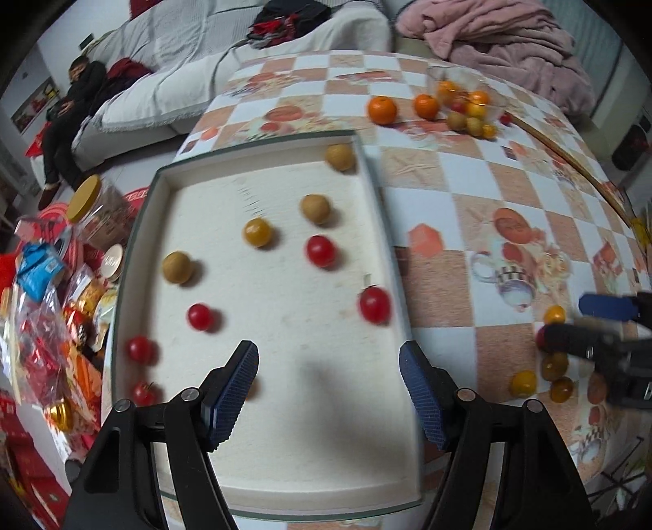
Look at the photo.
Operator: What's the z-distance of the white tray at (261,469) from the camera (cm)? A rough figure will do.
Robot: 13cm
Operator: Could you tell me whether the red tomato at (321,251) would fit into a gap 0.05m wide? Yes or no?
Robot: Yes
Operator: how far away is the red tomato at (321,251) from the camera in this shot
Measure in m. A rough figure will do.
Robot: 0.17m
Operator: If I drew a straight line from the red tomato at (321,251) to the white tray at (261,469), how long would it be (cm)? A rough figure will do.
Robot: 16cm
